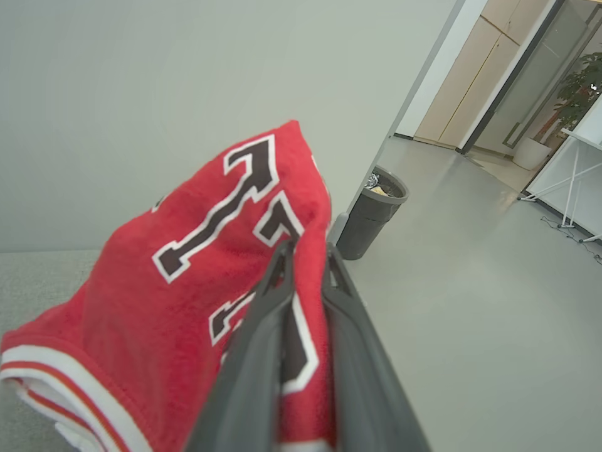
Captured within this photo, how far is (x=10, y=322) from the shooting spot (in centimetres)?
26.6

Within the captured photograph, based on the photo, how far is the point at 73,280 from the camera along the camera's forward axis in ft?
1.084

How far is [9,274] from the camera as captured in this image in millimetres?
310

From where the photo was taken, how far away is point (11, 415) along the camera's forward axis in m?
0.214

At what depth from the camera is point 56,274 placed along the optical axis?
0.329 meters

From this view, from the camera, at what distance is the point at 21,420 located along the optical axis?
8.43 inches

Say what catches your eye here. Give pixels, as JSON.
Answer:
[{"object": "garment", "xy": [177, 295]}]
